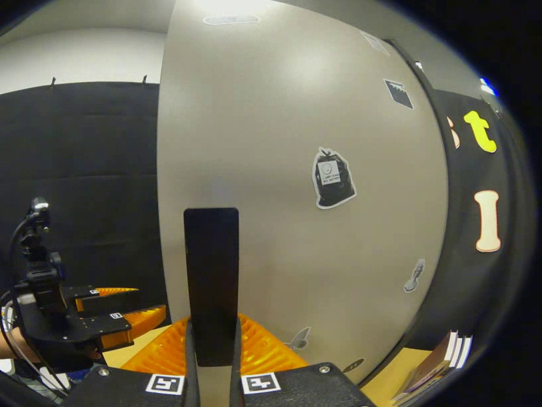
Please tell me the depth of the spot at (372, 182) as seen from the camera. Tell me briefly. 16 cm from the camera.
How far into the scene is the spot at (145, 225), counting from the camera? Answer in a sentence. The spot at (145, 225) sits about 101 cm away.
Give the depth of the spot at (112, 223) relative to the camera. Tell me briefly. Looks like 90 cm.
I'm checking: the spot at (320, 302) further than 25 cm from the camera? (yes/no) No
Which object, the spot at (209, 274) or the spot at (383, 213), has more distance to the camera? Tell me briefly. Looks like the spot at (383, 213).
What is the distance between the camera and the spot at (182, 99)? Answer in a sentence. I'd estimate 15 cm.
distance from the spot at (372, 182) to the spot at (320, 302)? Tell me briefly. Roughly 11 cm.
